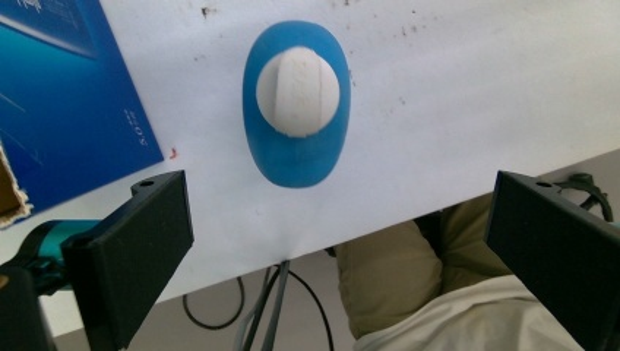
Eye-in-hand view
Question: Can the hand, opened 50 millimeters, get around the rounded cap? True or false?
Answer: true

